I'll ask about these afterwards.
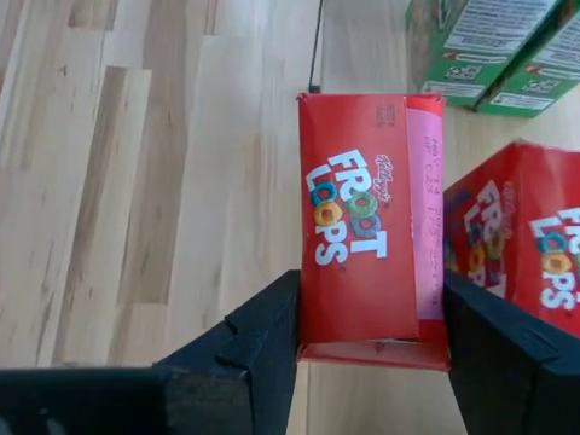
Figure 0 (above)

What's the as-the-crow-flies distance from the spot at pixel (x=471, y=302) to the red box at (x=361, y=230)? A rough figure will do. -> 30mm
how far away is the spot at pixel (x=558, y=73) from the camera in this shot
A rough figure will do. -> 195mm
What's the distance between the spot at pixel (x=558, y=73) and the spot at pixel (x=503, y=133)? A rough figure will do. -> 54mm
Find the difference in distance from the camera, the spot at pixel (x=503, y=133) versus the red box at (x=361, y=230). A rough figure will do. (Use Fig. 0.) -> 151mm
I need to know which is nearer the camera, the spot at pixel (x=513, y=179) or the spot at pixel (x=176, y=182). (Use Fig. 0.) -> the spot at pixel (x=513, y=179)
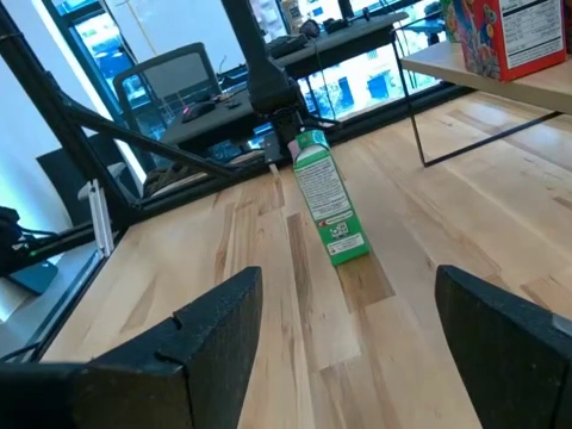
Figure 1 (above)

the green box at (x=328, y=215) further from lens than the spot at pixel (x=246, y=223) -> no
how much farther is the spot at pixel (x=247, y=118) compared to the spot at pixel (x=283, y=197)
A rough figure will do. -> 477mm
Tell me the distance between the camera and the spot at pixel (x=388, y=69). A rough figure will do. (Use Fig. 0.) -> 254mm
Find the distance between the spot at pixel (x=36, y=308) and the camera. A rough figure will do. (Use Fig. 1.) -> 2948mm
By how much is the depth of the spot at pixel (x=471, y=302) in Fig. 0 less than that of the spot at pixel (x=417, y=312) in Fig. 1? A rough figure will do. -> 226mm
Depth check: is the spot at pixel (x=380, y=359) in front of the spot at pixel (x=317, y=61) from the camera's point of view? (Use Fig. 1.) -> yes
